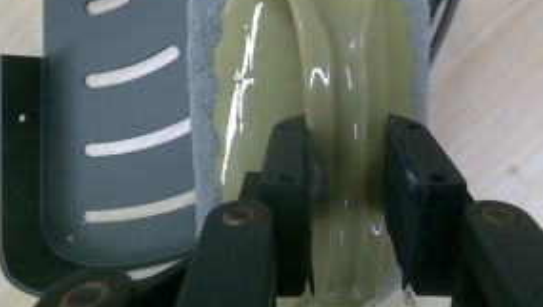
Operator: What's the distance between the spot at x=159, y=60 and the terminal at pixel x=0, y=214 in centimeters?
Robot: I can't find the terminal in this picture.
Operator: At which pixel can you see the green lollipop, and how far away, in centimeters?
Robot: I don't see the green lollipop anywhere in the frame.
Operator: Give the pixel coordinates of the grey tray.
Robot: x=107, y=20
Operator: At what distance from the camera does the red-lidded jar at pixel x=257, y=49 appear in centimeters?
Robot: I don't see a red-lidded jar.
